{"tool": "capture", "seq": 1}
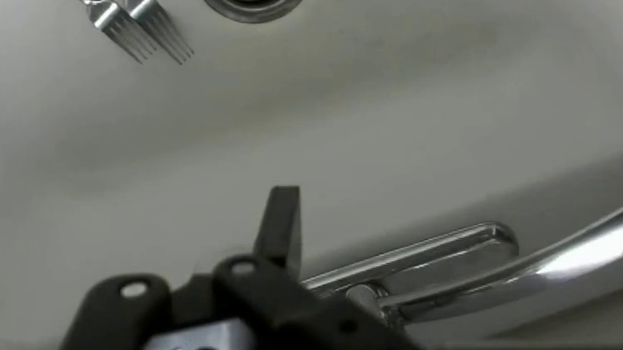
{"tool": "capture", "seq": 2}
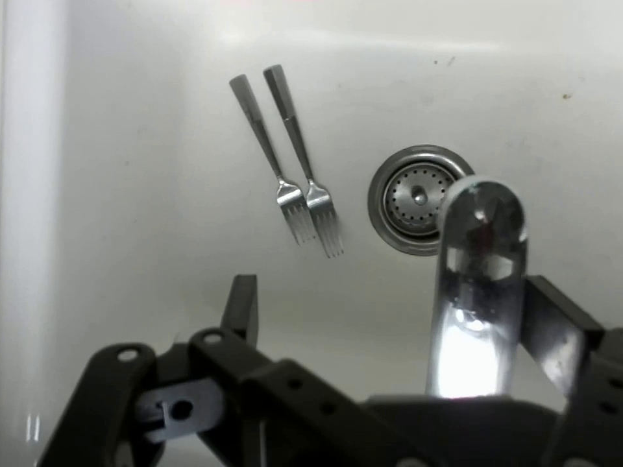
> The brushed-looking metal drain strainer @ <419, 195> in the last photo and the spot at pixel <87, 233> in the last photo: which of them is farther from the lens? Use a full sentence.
Of the brushed-looking metal drain strainer @ <419, 195> in the last photo and the spot at pixel <87, 233> in the last photo, the one farther from the camera is the brushed-looking metal drain strainer @ <419, 195> in the last photo.
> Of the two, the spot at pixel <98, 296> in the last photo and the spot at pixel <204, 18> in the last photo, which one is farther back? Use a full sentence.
When the spot at pixel <98, 296> in the last photo and the spot at pixel <204, 18> in the last photo are compared by camera distance, the farther is the spot at pixel <204, 18> in the last photo.
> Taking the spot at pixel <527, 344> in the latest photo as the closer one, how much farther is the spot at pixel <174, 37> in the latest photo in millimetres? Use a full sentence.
From the camera, the spot at pixel <174, 37> in the latest photo is more distant than the spot at pixel <527, 344> in the latest photo by 320 millimeters.
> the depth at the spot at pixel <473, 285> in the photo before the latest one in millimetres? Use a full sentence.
The depth of the spot at pixel <473, 285> in the photo before the latest one is 362 millimeters.
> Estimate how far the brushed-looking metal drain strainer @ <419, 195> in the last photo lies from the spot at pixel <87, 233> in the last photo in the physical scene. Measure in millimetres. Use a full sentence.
The real-world distance between the spot at pixel <87, 233> in the last photo and the brushed-looking metal drain strainer @ <419, 195> in the last photo is approximately 319 millimeters.
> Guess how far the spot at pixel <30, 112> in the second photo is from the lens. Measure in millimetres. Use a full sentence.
The z-distance from the camera to the spot at pixel <30, 112> in the second photo is 331 millimeters.
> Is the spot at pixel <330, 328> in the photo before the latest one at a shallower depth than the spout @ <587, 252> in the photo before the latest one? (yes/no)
yes
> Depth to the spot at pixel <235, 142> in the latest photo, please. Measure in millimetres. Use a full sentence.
The scene depth at the spot at pixel <235, 142> in the latest photo is 507 millimeters.
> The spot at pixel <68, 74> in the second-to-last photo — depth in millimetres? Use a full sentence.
The camera is separated from the spot at pixel <68, 74> in the second-to-last photo by 565 millimeters.
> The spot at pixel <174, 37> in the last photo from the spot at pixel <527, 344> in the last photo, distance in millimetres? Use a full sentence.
A string stretched from the spot at pixel <174, 37> in the last photo to the spot at pixel <527, 344> in the last photo would measure 445 millimeters.
